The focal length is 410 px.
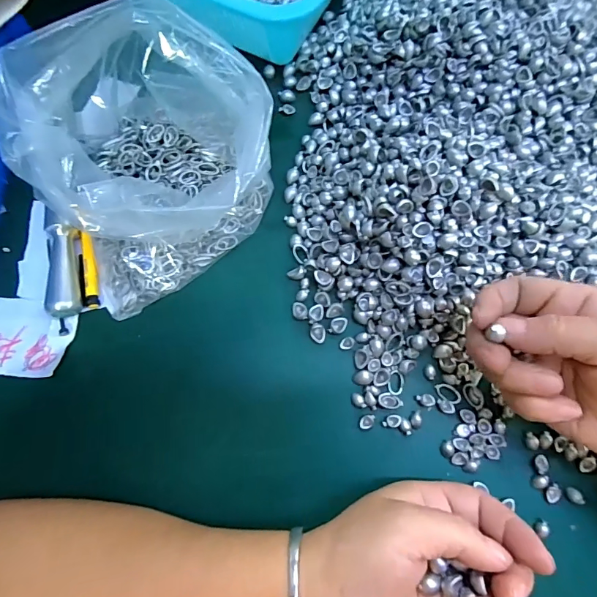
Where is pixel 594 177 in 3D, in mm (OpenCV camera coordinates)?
(215, -88, 297)

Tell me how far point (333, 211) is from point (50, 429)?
234 mm

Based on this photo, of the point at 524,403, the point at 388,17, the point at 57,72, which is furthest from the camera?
the point at 388,17

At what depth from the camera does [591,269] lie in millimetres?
276

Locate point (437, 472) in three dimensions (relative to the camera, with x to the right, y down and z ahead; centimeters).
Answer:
(8.6, 10.7, 25.5)

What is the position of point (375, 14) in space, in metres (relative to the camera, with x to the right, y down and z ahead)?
(0.060, -0.221, 0.313)

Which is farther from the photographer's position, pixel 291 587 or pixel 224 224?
pixel 224 224

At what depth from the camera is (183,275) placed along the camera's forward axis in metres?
0.284

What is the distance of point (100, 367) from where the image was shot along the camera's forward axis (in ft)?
0.897

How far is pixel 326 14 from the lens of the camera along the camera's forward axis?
0.341m

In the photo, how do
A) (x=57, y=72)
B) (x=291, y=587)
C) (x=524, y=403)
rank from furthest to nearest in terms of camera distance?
(x=57, y=72)
(x=524, y=403)
(x=291, y=587)

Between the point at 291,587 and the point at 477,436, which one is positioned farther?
the point at 477,436

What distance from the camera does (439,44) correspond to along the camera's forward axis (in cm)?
29.3

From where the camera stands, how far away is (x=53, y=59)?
0.777 feet

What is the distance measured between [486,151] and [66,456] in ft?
1.121

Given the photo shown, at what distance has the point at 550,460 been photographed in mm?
254

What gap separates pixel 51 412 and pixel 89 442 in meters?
0.031

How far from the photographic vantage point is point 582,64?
0.940 ft

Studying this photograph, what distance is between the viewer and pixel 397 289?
272 mm

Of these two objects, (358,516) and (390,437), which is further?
(390,437)

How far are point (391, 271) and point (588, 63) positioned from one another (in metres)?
0.207

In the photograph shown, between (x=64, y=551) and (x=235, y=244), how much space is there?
0.198 meters

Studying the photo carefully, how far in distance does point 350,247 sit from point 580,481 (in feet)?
0.652
